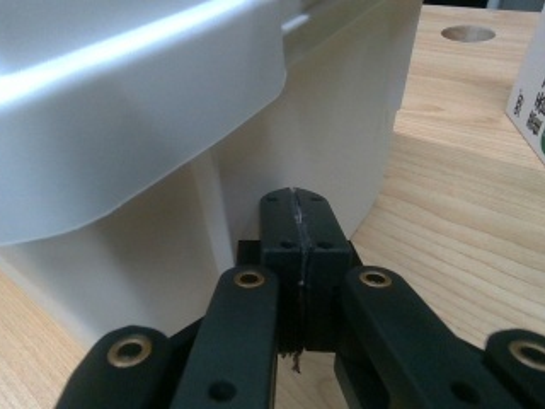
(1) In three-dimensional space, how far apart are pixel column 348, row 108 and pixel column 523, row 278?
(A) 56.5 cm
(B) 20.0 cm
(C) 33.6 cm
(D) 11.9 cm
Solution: D
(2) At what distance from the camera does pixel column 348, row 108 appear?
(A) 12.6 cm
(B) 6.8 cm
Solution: A
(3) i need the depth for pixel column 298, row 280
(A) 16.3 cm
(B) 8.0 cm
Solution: B
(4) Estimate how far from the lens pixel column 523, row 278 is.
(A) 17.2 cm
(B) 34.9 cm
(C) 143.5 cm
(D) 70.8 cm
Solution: A
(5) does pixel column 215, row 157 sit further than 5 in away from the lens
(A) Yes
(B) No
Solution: B
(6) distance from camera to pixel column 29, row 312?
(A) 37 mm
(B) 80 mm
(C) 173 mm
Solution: C
